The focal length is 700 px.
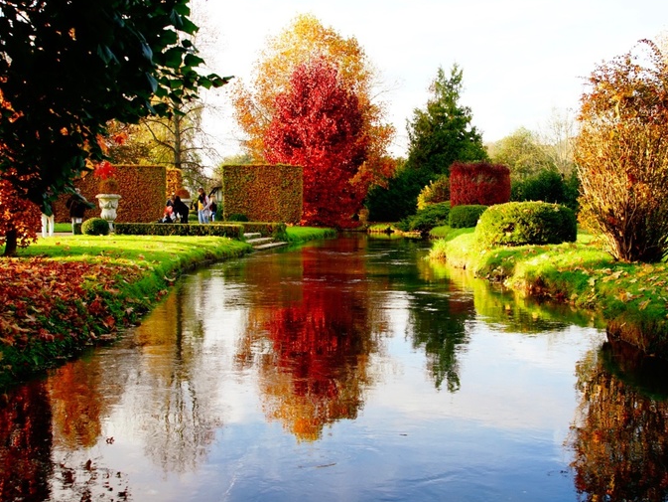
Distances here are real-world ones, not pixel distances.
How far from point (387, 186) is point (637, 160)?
36.6 metres

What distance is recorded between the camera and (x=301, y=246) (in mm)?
27956

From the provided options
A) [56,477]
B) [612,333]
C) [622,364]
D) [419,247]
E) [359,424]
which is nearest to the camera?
[56,477]

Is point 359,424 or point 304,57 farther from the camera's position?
point 304,57

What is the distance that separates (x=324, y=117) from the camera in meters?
39.5

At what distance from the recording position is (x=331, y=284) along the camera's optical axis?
1372 cm

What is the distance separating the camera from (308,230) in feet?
113

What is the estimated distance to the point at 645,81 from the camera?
12.4 metres

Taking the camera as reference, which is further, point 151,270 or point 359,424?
point 151,270

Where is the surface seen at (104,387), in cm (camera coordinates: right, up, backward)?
(-194, -115, -606)

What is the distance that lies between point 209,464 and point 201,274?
38.1 ft

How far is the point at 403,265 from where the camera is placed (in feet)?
59.8

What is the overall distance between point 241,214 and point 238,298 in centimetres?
2273

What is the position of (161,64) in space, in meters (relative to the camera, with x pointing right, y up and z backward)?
(-1.13, 1.22, -4.69)

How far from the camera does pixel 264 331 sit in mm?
8720

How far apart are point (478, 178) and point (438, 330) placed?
862 inches

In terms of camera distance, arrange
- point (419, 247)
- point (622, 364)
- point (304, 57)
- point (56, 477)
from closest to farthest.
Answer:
1. point (56, 477)
2. point (622, 364)
3. point (419, 247)
4. point (304, 57)

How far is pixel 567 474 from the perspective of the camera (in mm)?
4120

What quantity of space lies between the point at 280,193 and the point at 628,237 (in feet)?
82.6

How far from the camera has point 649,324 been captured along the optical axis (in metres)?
7.51

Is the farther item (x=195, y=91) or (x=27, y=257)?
(x=27, y=257)

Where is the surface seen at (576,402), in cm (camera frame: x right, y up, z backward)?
(197, -123, -565)

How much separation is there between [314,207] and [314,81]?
7.07 m
